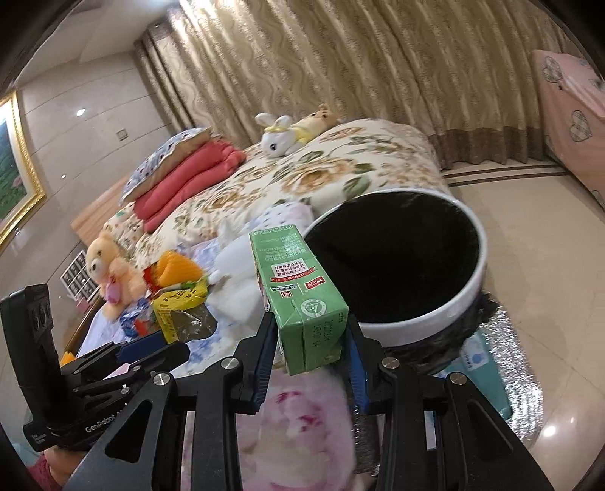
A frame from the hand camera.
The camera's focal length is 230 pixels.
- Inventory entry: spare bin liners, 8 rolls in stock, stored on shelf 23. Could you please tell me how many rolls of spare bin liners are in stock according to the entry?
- 8 rolls
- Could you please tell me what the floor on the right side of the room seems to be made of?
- It seems to be made of glossy, light-coloured tiles.
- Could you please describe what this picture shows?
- A black gripper holds a green box near a lined bin in a bedroom, with a flower-patterned bed, soft toys and long curtains behind it.
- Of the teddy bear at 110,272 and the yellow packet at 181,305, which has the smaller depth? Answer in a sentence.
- Between the teddy bear at 110,272 and the yellow packet at 181,305, the lens is nearest to the yellow packet.
